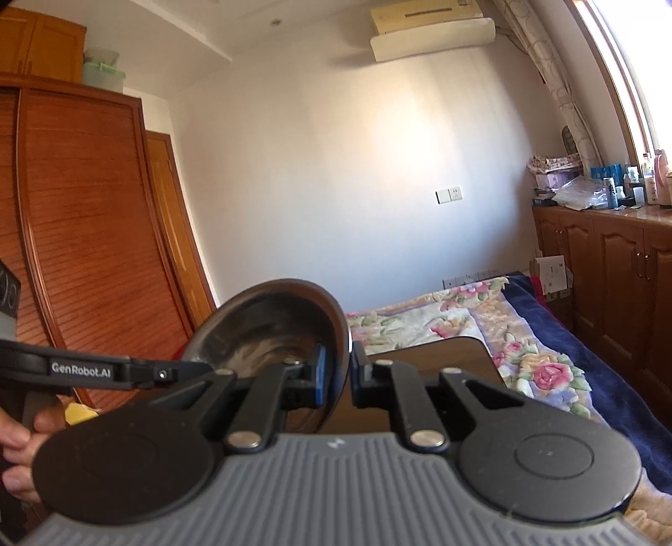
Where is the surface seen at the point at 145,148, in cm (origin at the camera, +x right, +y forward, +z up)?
(-98.8, 124.3, 65.1)

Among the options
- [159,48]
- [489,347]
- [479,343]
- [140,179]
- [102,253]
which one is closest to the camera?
[479,343]

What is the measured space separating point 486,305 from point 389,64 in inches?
68.84

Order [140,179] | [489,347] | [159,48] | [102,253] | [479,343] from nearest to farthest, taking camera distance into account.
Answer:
[479,343], [489,347], [102,253], [140,179], [159,48]

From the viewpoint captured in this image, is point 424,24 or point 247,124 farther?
point 247,124

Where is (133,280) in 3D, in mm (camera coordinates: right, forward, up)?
(-889, 1117, -18)

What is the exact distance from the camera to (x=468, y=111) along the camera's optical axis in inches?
68.78

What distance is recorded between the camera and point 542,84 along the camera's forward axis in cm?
153.7

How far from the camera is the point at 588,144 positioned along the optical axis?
1.231m

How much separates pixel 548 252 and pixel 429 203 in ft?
2.909

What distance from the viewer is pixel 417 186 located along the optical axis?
1.952 m

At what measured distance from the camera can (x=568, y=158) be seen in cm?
140.3

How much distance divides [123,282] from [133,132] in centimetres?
77.3

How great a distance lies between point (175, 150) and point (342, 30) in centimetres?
168.6

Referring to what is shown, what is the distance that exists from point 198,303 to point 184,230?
0.580 m

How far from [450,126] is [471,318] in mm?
1408

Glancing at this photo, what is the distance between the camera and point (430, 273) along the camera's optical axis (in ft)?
6.779

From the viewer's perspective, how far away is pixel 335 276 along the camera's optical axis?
2211 mm

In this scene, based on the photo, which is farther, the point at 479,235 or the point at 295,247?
the point at 295,247

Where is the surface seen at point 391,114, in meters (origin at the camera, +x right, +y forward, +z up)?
(0.352, 1.867, 1.094)

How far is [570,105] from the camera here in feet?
4.025

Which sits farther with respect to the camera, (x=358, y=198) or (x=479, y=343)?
(x=358, y=198)

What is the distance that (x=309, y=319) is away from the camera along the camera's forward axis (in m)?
0.170
